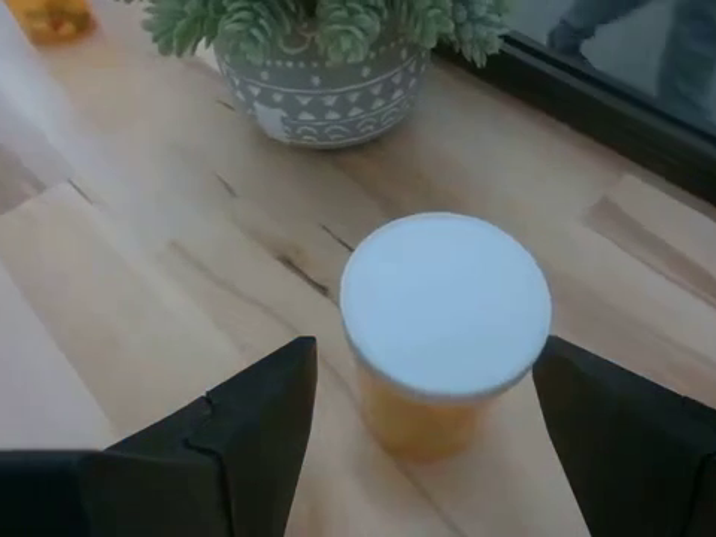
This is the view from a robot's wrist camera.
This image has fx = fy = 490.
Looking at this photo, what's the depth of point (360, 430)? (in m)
0.150
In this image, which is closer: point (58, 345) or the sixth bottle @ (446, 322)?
sixth bottle @ (446, 322)
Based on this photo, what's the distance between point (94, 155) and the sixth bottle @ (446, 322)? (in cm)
20.2
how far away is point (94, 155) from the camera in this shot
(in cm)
22.8
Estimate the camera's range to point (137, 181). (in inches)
8.5
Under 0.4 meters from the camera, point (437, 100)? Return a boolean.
true
